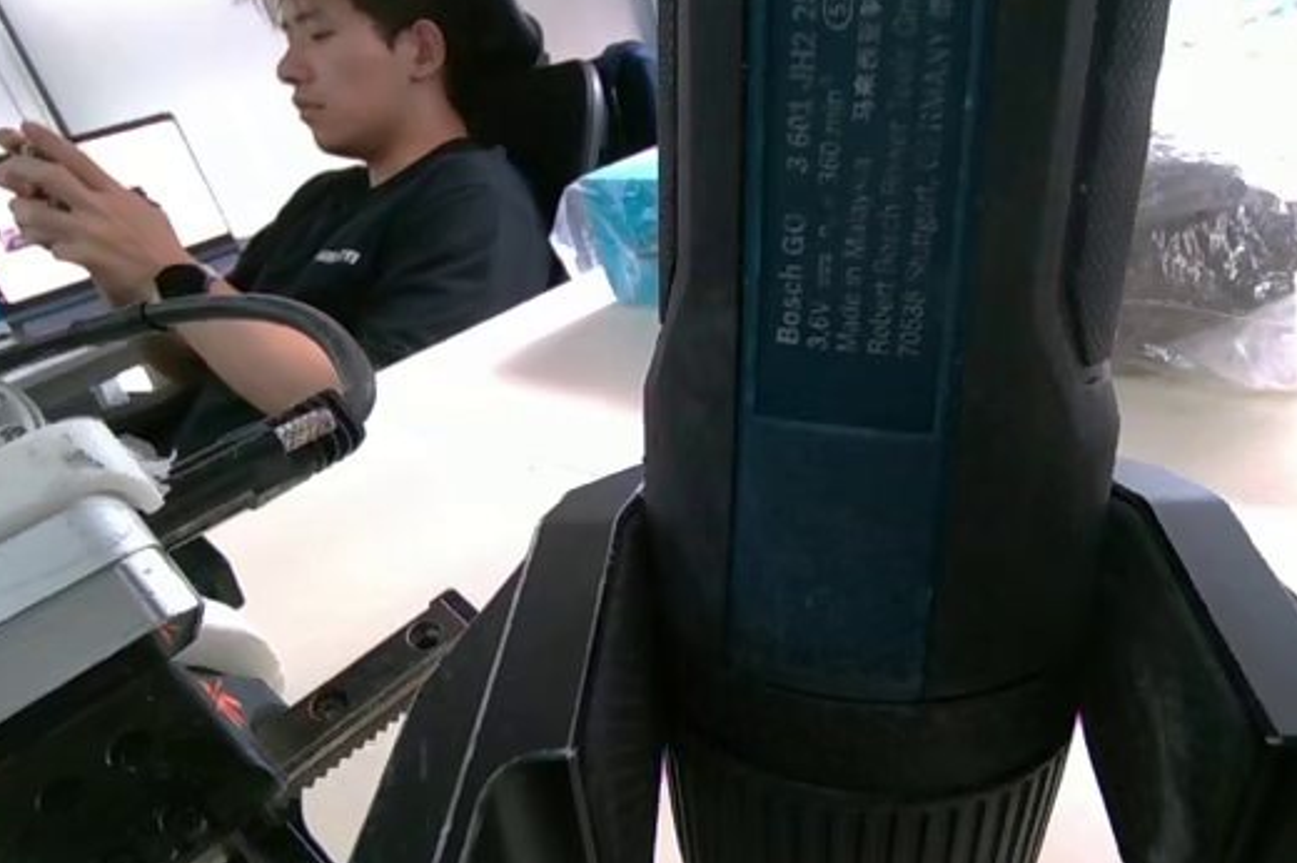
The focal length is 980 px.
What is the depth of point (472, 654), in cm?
6.6
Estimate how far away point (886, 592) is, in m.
0.069
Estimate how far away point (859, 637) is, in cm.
7.1
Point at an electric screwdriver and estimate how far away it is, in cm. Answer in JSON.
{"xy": [911, 53], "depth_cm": 5.9}
